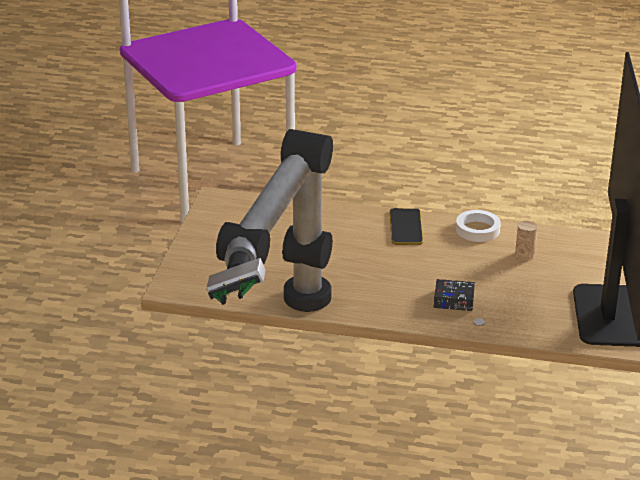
<question>Judge whether the cylinder at (526,240) lies more than 2m away from the camera.</question>
<answer>yes</answer>
<question>the depth at the phone at (406,226)? Give it in m.</question>
<answer>3.52</answer>
<question>Check: the spot at (516,250) nearer than 2m to camera?</question>
<answer>no</answer>
<question>Give me the depth of the box at (454,295). Give it in m.</question>
<answer>3.24</answer>
<question>What distance separates the phone at (406,226) from the spot at (58,456)? Give it in m.</question>
<answer>1.06</answer>
<question>Along the viewing direction, how far away is the spot at (612,177)? Give it in m.</question>
<answer>3.32</answer>
<question>Tell me how far into the scene the spot at (475,241) sits, measured from the camera. Give it in m.</question>
<answer>3.48</answer>
<question>whether the spot at (306,123) is farther from the viewer than the spot at (58,456)</question>
<answer>yes</answer>
